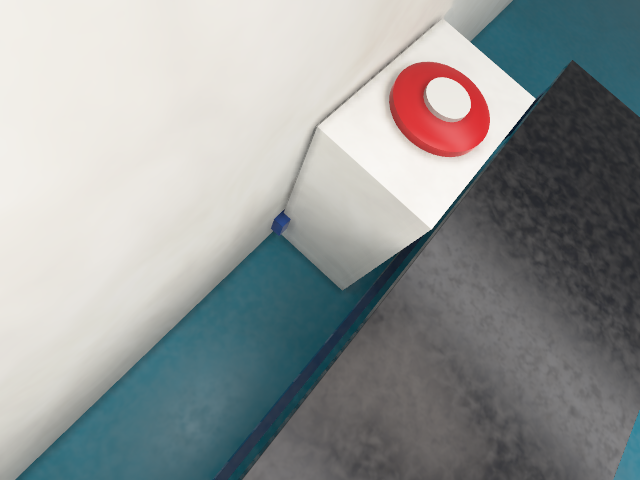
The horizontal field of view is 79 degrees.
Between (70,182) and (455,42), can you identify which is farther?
(455,42)

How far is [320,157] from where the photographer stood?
1.390m

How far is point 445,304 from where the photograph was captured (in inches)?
52.53

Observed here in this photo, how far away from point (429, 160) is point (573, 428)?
101.7cm

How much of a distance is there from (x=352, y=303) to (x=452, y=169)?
1.045 m

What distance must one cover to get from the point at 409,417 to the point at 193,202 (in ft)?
2.914

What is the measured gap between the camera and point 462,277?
4.541ft

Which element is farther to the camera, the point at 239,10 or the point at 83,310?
the point at 83,310

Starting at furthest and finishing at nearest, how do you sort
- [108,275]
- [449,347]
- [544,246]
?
[544,246], [449,347], [108,275]

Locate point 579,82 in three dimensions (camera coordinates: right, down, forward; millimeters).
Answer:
(1253, -760, 1882)

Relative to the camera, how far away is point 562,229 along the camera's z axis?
5.128ft

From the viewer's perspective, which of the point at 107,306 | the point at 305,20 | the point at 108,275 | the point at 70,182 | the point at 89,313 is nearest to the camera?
the point at 70,182

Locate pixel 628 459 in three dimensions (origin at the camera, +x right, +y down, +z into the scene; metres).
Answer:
(1.783, 1.269, 2.253)

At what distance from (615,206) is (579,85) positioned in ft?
2.075

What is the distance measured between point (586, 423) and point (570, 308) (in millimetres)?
390

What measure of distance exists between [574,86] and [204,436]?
2395 millimetres

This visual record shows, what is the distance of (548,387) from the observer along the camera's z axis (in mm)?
1326

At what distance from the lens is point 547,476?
122.7 centimetres

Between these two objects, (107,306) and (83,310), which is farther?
(107,306)

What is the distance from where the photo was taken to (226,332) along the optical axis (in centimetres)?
195.7

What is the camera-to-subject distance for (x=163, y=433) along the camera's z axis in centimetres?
175.7

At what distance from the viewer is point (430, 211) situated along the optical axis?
50.11 inches

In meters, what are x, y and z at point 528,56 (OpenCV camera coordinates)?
(1.705, -1.501, 3.188)
